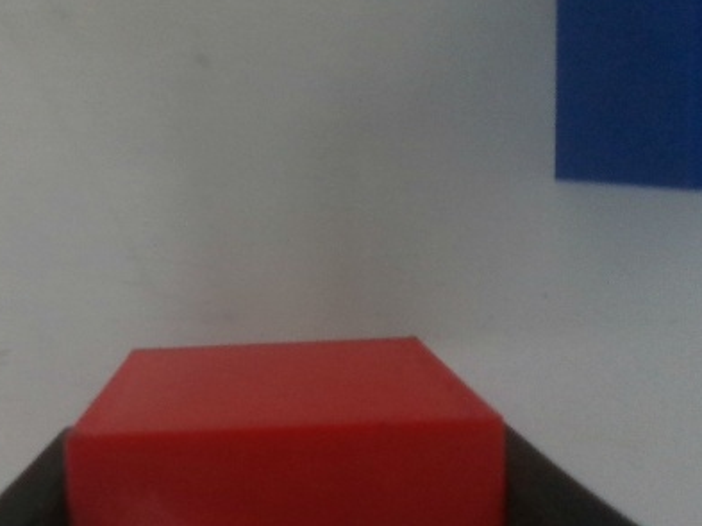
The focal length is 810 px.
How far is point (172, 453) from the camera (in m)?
0.10
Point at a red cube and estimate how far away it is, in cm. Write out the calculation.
Position in the image: (288, 466)
Edge pixels: (68, 468), (502, 468)
Size in pixels = 502 − 68 = 434 px
Actual size ≈ 5.3 cm
Depth = focal length × actual size ÷ size in pixels = 810 × 5.3 ÷ 434 = 9.9 cm
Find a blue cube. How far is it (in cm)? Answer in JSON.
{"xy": [693, 33], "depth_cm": 12.9}
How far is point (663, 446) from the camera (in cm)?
18.5
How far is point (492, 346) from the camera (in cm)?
17.9
